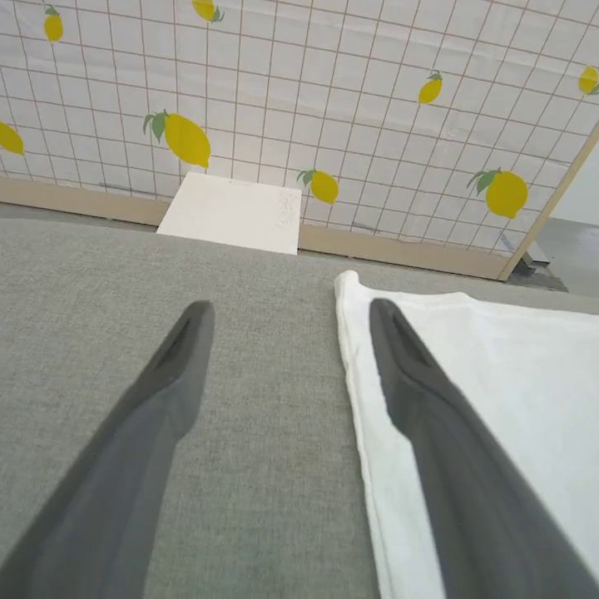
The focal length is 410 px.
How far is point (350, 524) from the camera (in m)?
0.161
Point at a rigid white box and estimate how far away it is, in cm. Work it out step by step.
Position in the image: (235, 213)
Opposite edges: (172, 201), (299, 221)
Size in the image = sqrt((299 - 172)**2 + (221 - 201)**2) = 129 px
Real size ~ 22.1 cm
Depth = focal length * real size / size in the image = 410 * 22.1 / 129 = 70.2 cm
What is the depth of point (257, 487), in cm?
16.8
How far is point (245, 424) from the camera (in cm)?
18.9
